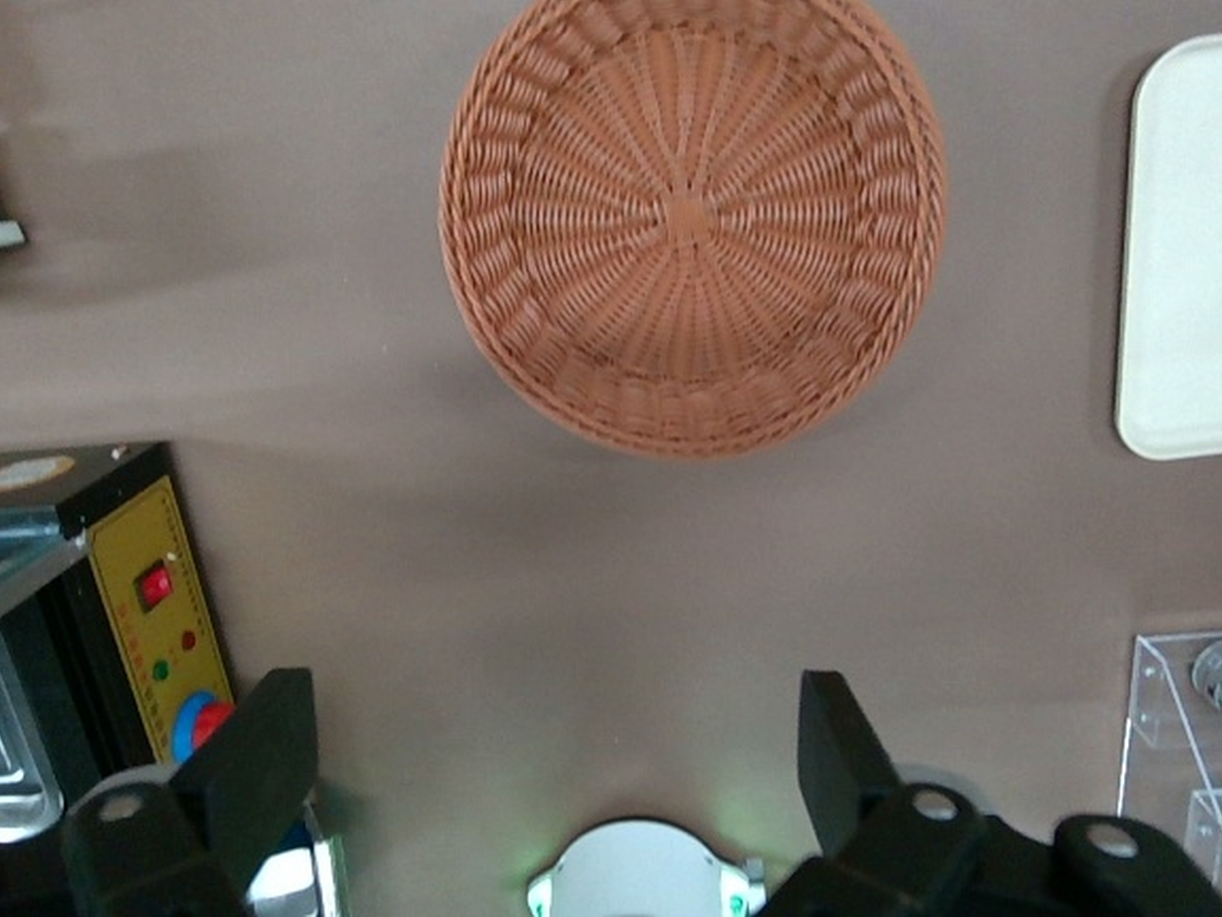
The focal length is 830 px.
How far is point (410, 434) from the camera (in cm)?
58.3
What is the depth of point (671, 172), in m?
0.505
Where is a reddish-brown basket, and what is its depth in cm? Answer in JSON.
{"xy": [692, 183], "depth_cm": 50.6}
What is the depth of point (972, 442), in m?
0.571
